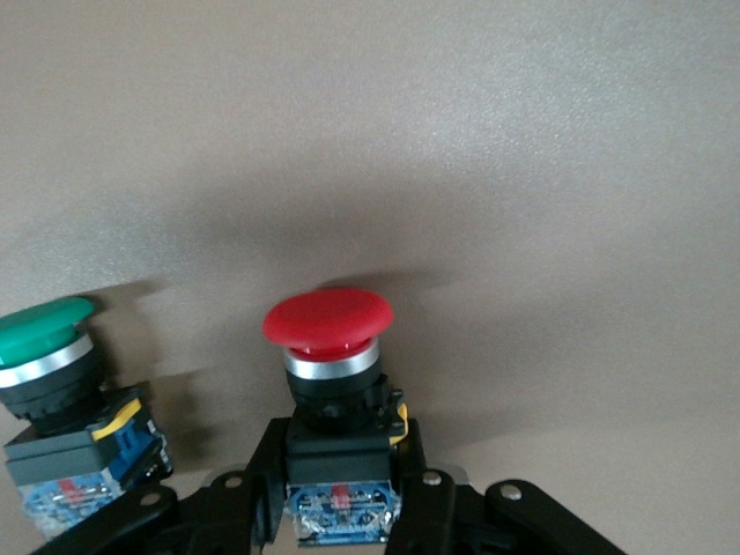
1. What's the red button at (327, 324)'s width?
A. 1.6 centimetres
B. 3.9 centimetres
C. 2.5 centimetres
B
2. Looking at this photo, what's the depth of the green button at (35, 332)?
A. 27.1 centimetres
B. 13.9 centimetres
B
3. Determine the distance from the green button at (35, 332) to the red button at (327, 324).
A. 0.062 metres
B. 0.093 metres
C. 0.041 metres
B
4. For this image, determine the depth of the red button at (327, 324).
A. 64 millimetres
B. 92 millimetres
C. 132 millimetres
C
